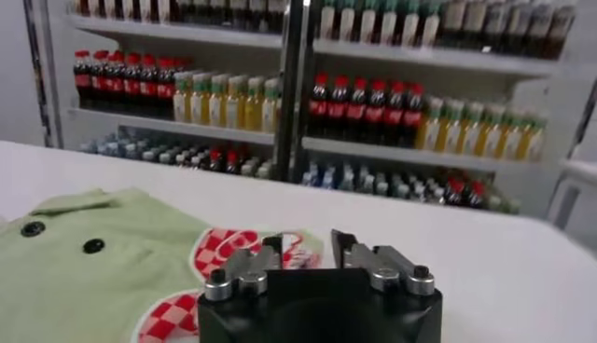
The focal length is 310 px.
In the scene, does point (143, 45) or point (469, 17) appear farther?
point (143, 45)

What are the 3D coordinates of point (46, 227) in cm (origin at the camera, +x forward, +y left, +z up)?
(29.9, 24.9, -5.1)

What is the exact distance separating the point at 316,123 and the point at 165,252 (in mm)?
955

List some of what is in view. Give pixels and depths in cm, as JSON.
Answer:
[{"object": "printed hem", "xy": [219, 253], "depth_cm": 28.8}]

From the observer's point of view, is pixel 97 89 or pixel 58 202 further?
pixel 97 89

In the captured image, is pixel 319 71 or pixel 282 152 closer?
pixel 282 152

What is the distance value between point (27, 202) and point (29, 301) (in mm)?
187

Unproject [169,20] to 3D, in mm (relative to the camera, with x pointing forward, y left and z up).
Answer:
(1171, 506, 588)

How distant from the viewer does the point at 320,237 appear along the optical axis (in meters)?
0.338

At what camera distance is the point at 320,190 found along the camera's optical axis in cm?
46.8

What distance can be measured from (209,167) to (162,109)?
11.69 inches

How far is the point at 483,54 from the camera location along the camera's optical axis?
3.505 ft

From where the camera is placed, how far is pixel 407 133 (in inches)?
45.75

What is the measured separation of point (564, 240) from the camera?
1.257 feet

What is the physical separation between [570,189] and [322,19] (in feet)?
3.193

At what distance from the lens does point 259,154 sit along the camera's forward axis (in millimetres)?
1416

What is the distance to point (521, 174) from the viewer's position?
44.07 inches

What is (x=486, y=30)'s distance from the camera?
1058 millimetres
